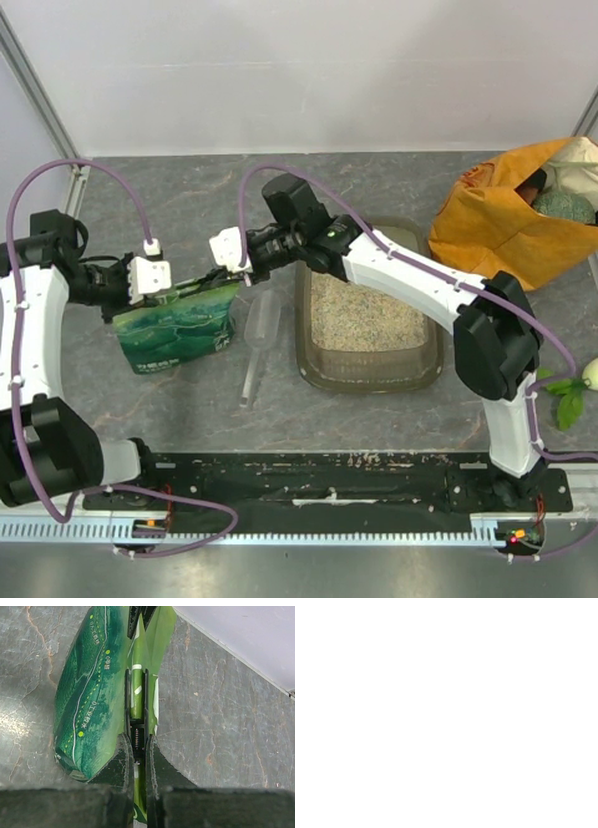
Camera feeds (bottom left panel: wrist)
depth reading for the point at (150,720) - 16.1 cm
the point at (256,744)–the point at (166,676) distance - 24.2 cm
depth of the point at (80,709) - 21.6 cm
